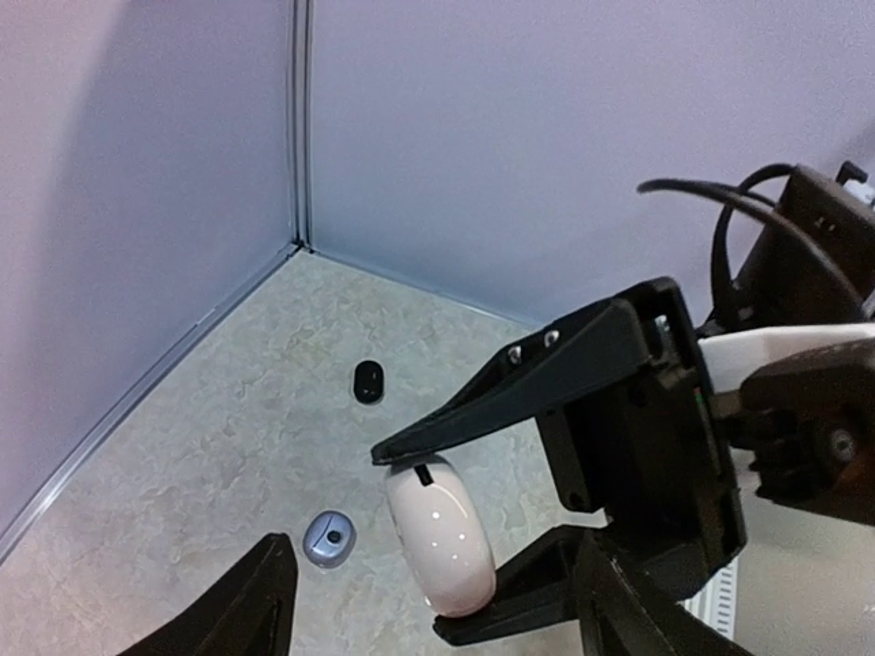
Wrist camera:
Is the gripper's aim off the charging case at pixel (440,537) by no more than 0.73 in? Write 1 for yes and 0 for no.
1
